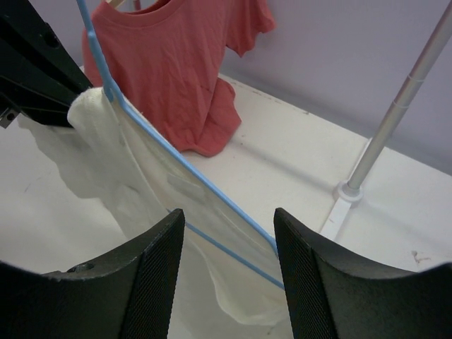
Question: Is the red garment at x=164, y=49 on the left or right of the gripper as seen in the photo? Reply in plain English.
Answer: Left.

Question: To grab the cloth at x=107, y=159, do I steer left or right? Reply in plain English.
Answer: From what I can see, left.

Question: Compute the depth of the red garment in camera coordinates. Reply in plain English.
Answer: It's roughly 502 mm from the lens.

